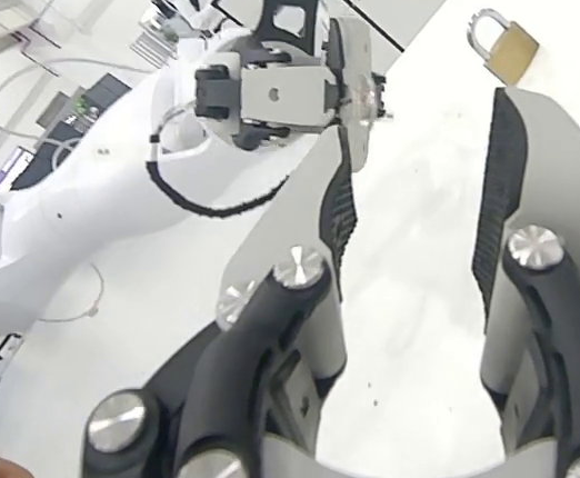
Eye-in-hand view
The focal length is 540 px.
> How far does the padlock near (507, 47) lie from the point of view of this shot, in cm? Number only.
38.5
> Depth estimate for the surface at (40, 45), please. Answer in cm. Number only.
589.9
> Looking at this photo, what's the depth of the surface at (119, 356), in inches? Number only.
152.0
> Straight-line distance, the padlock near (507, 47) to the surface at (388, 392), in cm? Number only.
27.3
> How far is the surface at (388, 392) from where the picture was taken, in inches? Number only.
14.3
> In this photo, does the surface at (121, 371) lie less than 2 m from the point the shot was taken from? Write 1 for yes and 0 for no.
0
